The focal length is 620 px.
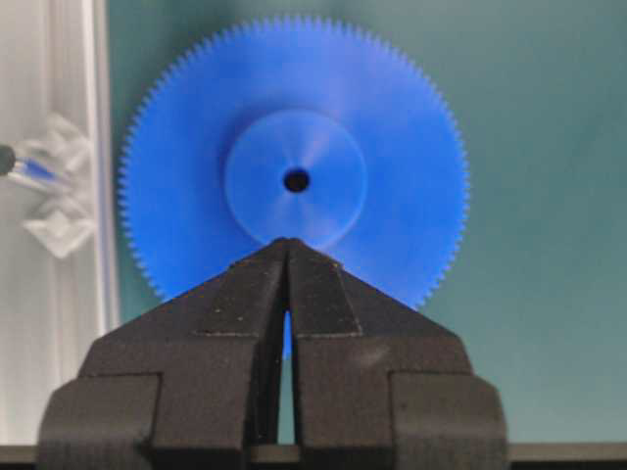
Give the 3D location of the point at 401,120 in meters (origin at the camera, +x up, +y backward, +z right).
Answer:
(0.051, -0.288, 0.046)

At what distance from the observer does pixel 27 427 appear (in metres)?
0.270

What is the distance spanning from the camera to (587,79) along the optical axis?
30.5 centimetres

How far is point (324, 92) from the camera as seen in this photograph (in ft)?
0.949

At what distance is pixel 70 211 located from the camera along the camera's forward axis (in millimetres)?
281

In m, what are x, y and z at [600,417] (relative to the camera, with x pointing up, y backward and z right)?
(-0.087, -0.288, 0.139)

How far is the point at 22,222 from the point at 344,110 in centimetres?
15.6

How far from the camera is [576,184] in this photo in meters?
0.299

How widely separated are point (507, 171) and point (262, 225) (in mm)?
121

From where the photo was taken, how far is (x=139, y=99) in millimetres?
299

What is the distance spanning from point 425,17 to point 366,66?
4.6 cm

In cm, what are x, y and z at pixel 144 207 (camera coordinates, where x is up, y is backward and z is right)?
(1.1, -28.2, -7.1)

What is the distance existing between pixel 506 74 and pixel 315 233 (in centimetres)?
12.5

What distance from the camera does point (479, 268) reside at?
0.289m

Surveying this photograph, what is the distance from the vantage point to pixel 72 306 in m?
0.280

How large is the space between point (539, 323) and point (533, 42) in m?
0.138

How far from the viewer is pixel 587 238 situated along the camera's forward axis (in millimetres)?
295

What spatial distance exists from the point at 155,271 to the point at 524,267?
17.0 centimetres
